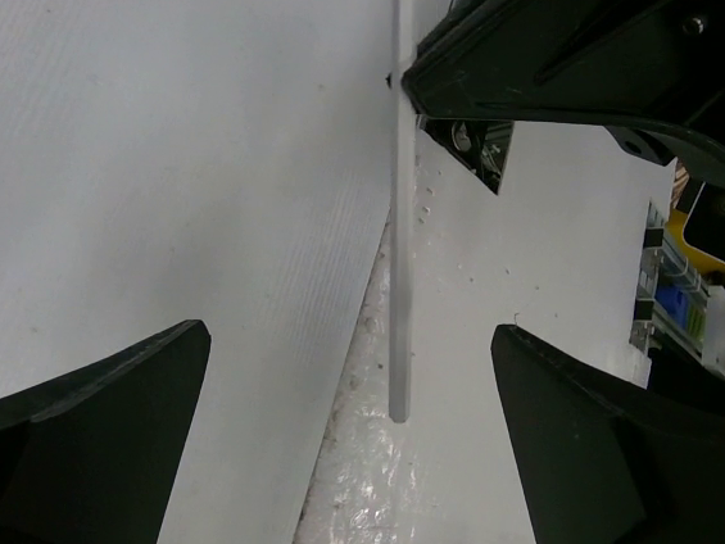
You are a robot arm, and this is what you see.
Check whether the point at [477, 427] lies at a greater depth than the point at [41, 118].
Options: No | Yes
Yes
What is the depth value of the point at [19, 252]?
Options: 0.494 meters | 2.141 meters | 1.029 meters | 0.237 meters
0.237 meters
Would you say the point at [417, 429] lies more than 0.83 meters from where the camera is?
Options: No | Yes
No
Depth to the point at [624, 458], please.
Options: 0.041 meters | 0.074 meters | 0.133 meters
0.074 meters
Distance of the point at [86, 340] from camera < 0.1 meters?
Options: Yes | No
No
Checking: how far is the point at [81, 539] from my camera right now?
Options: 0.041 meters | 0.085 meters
0.085 meters
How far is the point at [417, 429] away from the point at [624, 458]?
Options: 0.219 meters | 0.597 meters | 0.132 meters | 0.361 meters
0.361 meters
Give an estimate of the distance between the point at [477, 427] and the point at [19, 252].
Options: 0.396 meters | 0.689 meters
0.396 meters
